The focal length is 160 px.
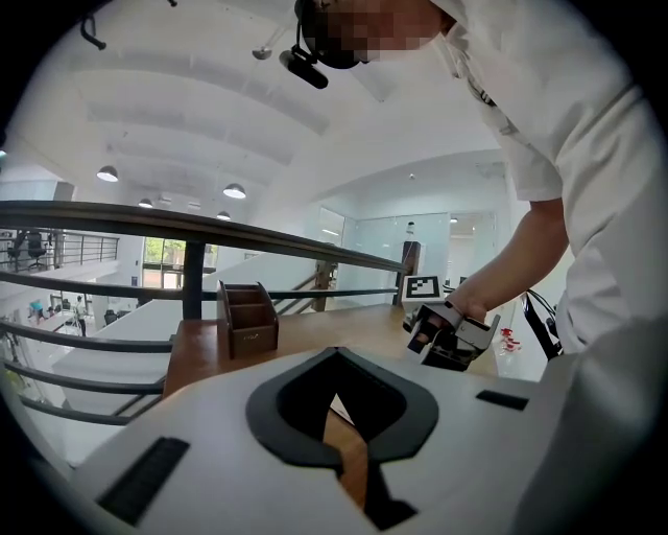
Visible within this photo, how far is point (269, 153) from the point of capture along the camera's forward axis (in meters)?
3.094

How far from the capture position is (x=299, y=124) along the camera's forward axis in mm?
2407

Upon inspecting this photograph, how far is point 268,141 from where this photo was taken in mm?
2748

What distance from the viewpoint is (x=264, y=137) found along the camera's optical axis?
2620mm

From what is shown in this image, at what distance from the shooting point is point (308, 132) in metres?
2.613

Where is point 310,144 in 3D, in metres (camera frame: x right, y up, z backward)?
(-0.526, 2.756, -2.962)

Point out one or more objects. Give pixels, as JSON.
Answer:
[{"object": "railing", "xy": [209, 226]}, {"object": "box", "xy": [247, 319]}]

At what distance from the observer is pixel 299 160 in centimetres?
345.7

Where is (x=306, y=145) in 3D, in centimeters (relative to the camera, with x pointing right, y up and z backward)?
(-62.4, 275.5, -298.7)

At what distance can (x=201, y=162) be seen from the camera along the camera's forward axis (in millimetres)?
2774

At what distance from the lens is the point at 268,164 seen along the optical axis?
346.4 cm
